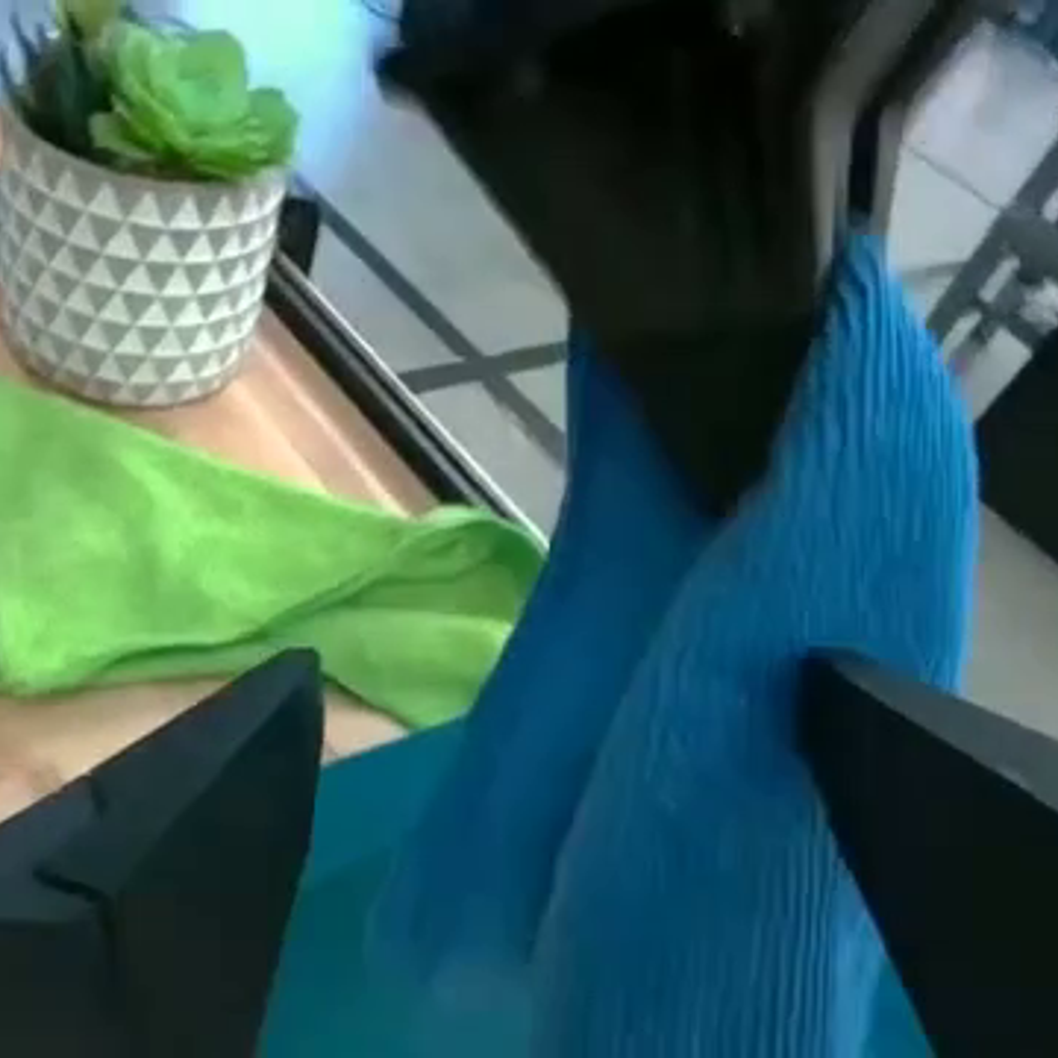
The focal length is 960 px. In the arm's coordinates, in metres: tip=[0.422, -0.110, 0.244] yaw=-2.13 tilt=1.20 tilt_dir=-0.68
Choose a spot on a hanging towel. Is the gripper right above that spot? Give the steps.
Hanging towel: pixel (739, 736)
Spot straight below the gripper: (467, 887)
Error right in the image ≈ 0.019 m
Error up in the image ≈ -0.002 m
Image right, in the arm's axes = (cos(yaw), sin(yaw)) = (cos(-2.13), sin(-2.13)) = (-0.531, -0.848)
Image up, in the arm's axes = (-sin(yaw), cos(yaw)) = (0.848, -0.531)
Move = error right × image right + error up × image up = 0.019 × (-0.531, -0.848) + (-0.002) × (0.848, -0.531) = (-0.012, -0.015) m
Goal = tip + move = (0.422, -0.110) + (-0.012, -0.015) = (0.410, -0.125) m
Length of the move = √((-0.012)² + (-0.015)²) = 0.019 m
Lined up (within 0.02 m)? 0.019 < 0.02, so yes
